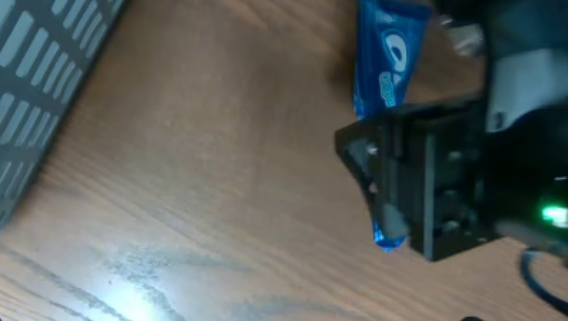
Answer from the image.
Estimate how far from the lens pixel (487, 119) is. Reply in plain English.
Looking through the camera, pixel (487, 119) is about 20.9 centimeters away.
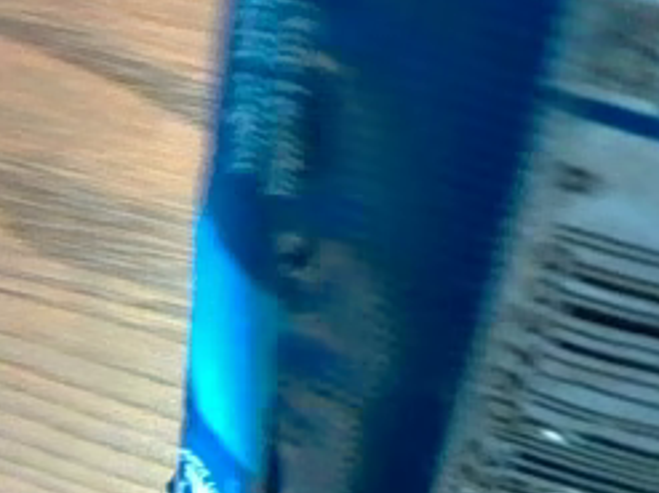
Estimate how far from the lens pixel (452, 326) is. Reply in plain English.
Looking through the camera, pixel (452, 326) is about 6.5 centimeters away.
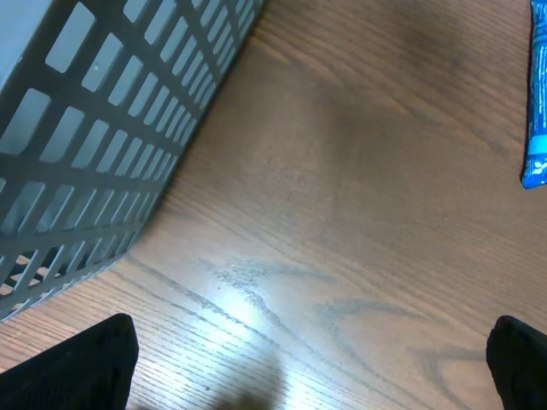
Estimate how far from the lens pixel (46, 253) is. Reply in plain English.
Looking through the camera, pixel (46, 253) is about 21.0 centimeters away.
